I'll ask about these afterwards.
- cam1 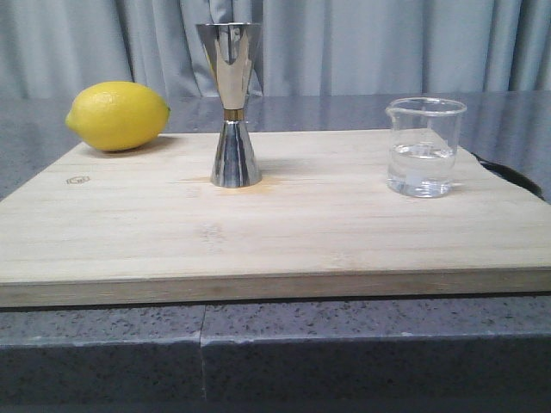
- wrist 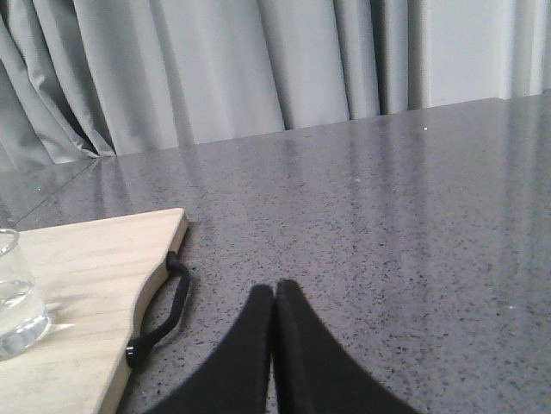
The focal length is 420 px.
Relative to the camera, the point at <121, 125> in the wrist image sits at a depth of 27.5 inches.
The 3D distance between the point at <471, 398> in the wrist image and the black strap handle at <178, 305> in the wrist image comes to 6.8 inches.
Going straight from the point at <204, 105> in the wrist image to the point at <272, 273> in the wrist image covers 18.7 inches.
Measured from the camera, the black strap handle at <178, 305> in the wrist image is 10.7 inches away.
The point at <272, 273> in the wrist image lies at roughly 12.1 inches from the camera.
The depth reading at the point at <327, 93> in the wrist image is 27.2 inches.
